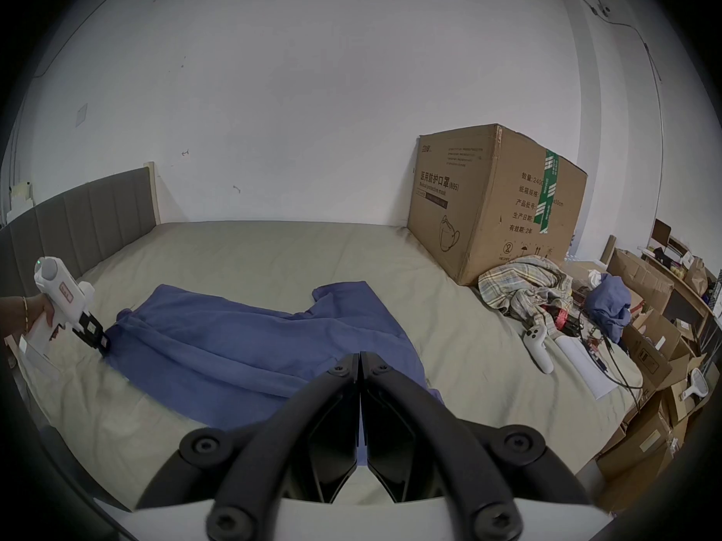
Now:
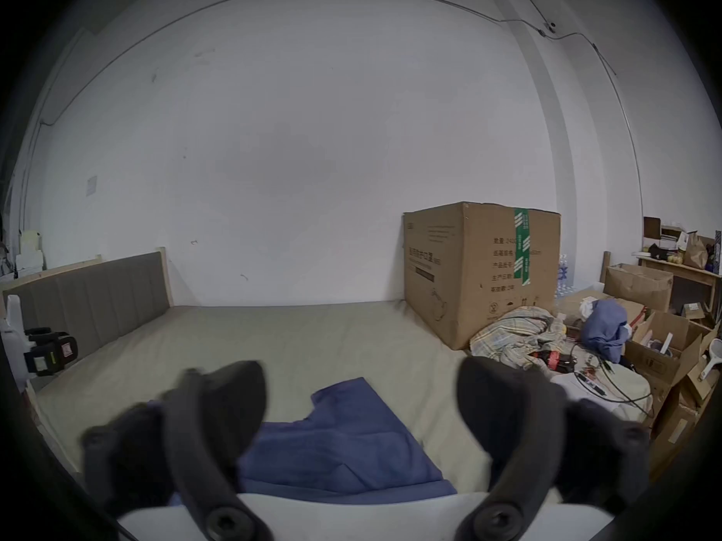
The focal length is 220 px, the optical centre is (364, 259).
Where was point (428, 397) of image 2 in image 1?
[433, 330]
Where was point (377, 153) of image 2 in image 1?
[399, 69]
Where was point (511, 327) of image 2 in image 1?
[524, 272]
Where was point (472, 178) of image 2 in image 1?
[497, 117]
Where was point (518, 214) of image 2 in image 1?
[549, 157]
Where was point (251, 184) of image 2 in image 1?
[254, 89]
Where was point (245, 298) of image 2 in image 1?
[237, 212]
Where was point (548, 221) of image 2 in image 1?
[575, 176]
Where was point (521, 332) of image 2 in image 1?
[532, 280]
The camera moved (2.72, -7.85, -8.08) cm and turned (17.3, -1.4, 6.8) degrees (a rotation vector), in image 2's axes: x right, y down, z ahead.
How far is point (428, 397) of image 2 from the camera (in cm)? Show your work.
Match in image 1: (433, 330)
Lens distortion: too large to triangulate
Depth ≈ 46.4 cm
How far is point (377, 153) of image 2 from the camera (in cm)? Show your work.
Match in image 1: (399, 69)
Lens distortion: too large to triangulate
Depth ≈ 113.2 cm
